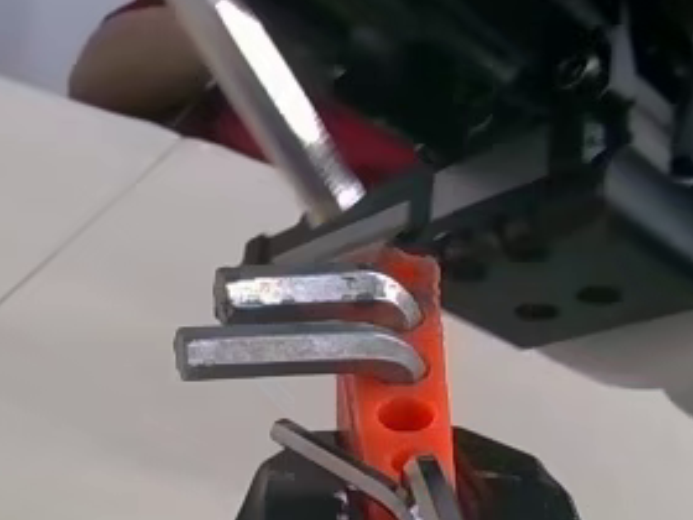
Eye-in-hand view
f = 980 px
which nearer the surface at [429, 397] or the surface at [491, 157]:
the surface at [429, 397]
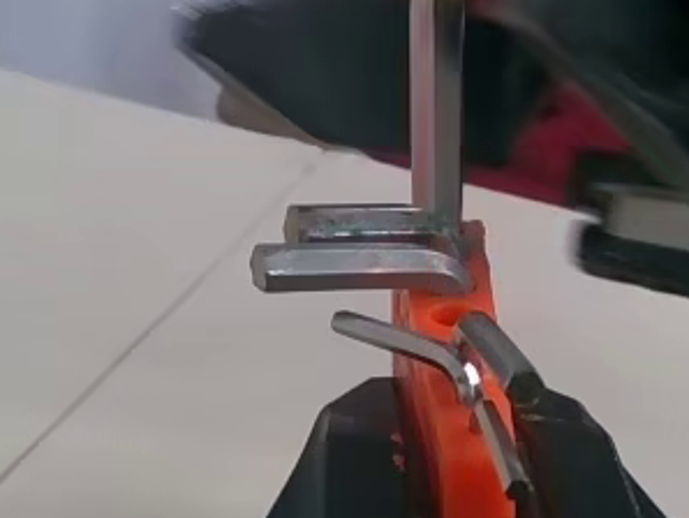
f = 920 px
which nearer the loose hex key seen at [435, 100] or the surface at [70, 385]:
the loose hex key seen at [435, 100]
